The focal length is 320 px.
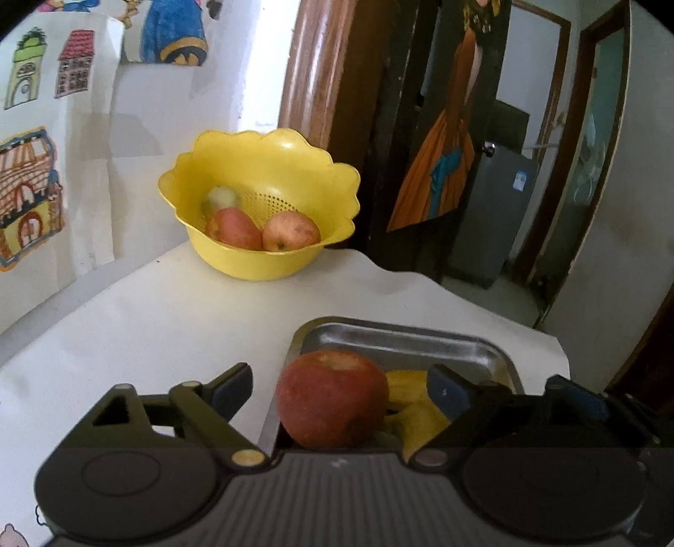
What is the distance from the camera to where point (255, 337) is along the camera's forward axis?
26.5 centimetres

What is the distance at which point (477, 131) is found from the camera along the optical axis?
975mm

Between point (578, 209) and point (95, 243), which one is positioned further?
point (578, 209)

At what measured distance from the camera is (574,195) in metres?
1.600

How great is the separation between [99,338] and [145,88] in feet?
0.821

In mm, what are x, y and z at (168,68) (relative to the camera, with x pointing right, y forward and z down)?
(-186, 233, -243)

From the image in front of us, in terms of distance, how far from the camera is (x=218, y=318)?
275 millimetres

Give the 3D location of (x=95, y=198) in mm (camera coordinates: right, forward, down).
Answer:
(-236, 222, -91)

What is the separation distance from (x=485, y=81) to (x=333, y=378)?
1158 millimetres

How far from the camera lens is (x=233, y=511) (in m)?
0.042

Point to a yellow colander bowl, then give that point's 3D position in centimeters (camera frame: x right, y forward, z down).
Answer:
(261, 211), at (-10.6, 40.3, -11.0)

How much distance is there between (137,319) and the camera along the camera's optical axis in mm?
243

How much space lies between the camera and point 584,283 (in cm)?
105.0

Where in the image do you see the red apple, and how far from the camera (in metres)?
(332, 400), 0.154 metres

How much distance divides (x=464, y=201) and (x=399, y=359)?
3.834ft

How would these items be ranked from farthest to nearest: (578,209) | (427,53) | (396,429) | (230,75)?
1. (578,209)
2. (427,53)
3. (230,75)
4. (396,429)

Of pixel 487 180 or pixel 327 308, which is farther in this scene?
pixel 487 180

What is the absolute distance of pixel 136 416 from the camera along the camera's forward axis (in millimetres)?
67

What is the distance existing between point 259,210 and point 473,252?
157.5cm
